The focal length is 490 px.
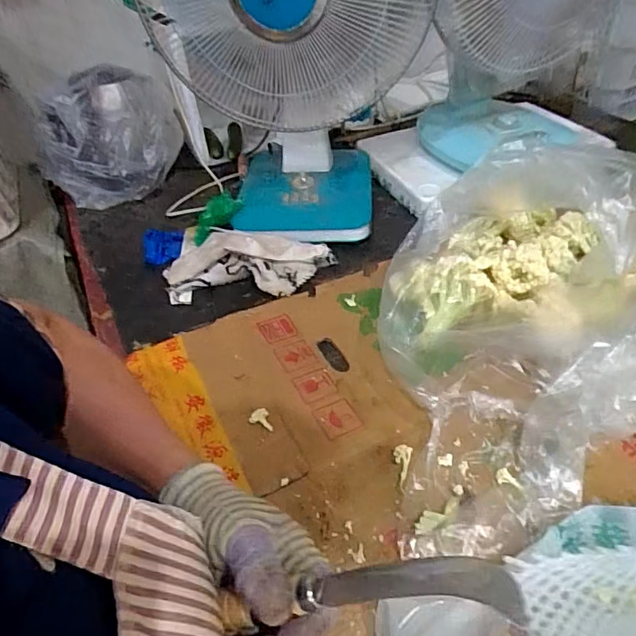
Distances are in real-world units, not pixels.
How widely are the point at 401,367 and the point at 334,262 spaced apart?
0.982 ft

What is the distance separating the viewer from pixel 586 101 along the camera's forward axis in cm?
124.9

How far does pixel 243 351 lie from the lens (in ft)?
2.218

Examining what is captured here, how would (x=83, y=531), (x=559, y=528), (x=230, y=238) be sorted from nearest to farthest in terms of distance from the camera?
(x=83, y=531) → (x=559, y=528) → (x=230, y=238)

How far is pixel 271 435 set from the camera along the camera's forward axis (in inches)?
22.66

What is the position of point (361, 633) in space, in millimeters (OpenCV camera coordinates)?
(37, 269, 420)

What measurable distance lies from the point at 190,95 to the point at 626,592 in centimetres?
110.1

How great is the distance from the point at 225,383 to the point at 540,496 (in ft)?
1.253

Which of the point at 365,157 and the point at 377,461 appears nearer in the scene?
the point at 377,461

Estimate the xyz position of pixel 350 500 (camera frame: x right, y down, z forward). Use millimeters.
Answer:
(34, 187, 504)

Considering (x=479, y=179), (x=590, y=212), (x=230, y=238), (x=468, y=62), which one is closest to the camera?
(x=590, y=212)

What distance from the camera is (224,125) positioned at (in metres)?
1.258

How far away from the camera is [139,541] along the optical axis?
235mm

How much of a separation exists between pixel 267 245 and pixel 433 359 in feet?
1.084

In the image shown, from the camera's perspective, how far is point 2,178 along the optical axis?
98.4 centimetres

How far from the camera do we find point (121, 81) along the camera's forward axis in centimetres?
100.2

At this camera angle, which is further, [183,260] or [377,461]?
[183,260]

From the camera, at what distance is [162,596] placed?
231mm

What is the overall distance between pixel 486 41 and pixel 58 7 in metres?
0.889

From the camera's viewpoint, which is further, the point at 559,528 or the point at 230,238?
the point at 230,238

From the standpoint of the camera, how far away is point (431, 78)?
4.625 ft

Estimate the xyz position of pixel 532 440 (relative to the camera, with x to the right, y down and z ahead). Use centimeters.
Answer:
(22.1, 12.6, 50.7)

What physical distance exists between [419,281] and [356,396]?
6.87 inches
